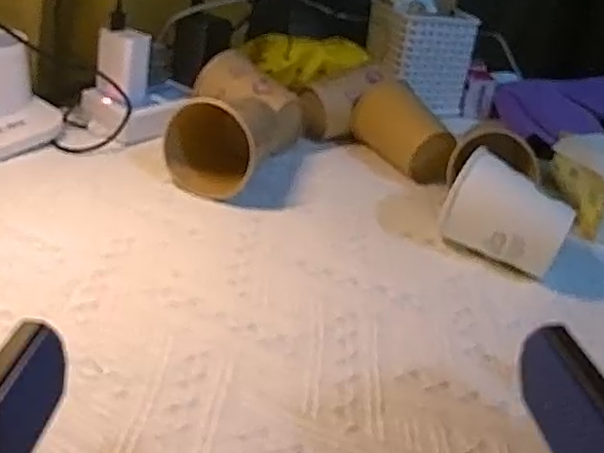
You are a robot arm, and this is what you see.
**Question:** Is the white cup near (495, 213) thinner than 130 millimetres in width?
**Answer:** Yes.

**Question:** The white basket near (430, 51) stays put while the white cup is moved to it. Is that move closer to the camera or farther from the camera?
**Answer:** Farther.

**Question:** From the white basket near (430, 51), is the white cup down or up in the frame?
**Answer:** Down.

